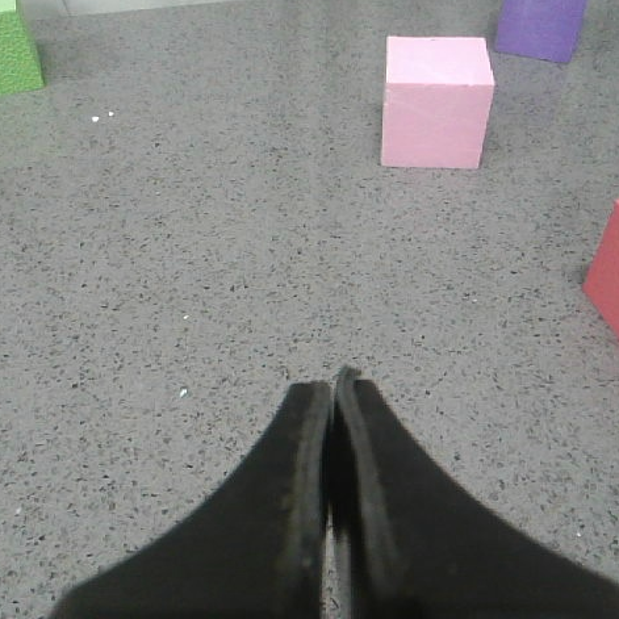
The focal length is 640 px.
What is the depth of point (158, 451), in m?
0.27
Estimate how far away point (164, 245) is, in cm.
36.4
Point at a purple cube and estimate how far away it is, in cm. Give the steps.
Position in the image: (542, 20)
Edges: (501, 12), (580, 26)
Size in pixels = sqrt((580 - 501)^2 + (26 - 12)^2) = 80 px
Actual size: about 5.9 cm
Depth = focal length * actual size / size in pixels = 640 * 5.9 / 80 = 47.2 cm
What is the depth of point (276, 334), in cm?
31.7
